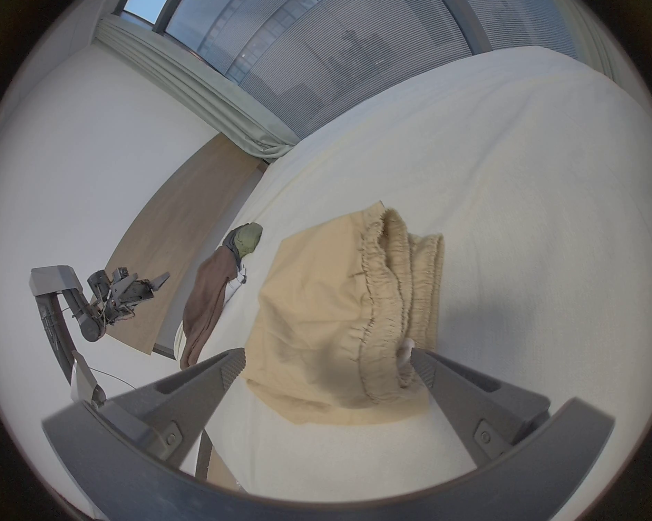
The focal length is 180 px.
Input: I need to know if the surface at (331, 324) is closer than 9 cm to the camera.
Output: no
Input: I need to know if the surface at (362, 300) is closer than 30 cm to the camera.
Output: yes
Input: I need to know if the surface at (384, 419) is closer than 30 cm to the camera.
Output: yes
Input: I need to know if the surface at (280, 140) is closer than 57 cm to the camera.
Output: no
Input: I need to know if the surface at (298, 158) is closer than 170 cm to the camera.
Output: yes
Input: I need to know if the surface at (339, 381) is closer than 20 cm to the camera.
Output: yes
